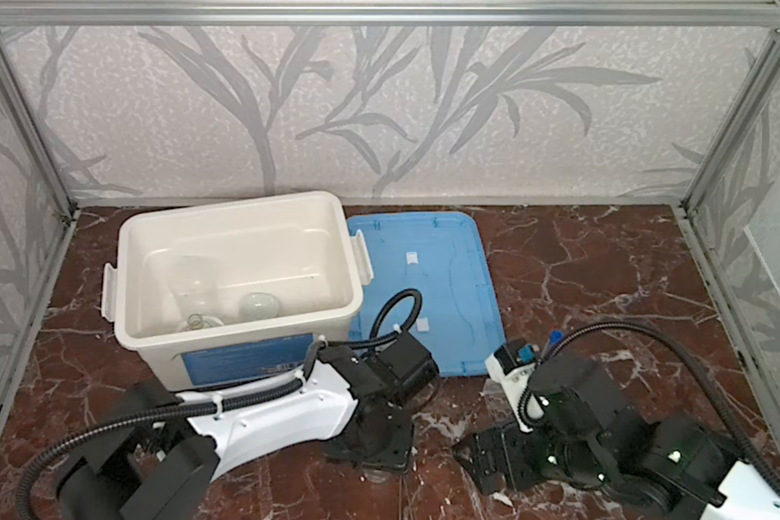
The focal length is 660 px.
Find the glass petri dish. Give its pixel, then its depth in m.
(260, 306), 1.069 m
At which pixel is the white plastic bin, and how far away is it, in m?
(229, 290), 1.127 m
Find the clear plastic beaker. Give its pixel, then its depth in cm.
(190, 282), 101.8 cm
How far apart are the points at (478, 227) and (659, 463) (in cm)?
69.2
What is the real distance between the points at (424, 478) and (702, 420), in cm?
42.1
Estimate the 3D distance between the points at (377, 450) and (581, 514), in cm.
31.0
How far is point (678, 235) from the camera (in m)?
1.20
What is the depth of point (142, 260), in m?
1.01
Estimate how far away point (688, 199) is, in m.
1.27
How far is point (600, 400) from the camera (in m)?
0.57
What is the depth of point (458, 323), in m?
1.06
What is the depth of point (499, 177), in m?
1.25
